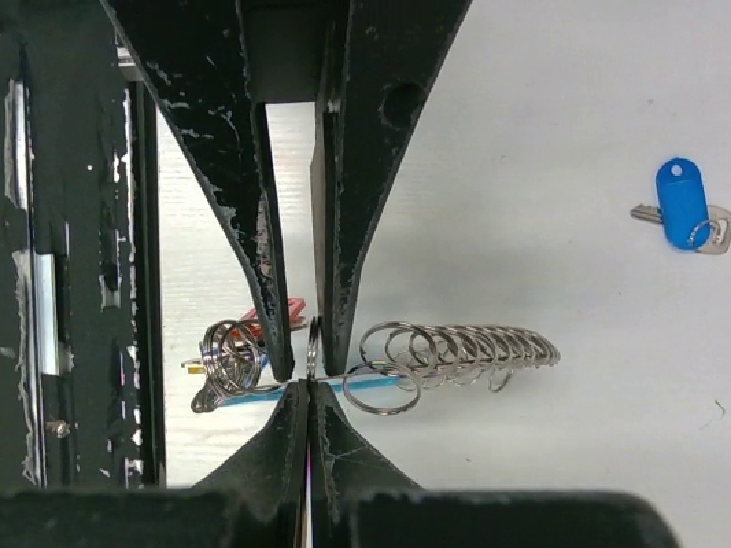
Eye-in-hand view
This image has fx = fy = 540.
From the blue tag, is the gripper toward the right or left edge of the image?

Left.

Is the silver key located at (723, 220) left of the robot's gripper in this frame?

No.

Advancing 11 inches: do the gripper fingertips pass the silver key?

Yes.

